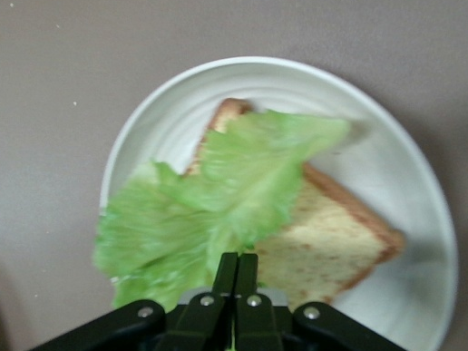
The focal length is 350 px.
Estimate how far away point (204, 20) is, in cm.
21.3
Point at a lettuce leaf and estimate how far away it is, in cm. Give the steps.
Location: (166, 229)
Edge pixels: (111, 276), (313, 116)
Apparent span = sqrt((313 - 111)**2 + (276 - 116)**2) = 258 px
Physical span ~ 13.3 cm
Distance from the camera = focal length * physical span / apparent span = 350 * 13.3 / 258 = 18.0 cm
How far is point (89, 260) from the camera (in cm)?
27.2
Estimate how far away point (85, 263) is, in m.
0.27
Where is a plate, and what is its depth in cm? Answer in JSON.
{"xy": [405, 300], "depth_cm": 17.1}
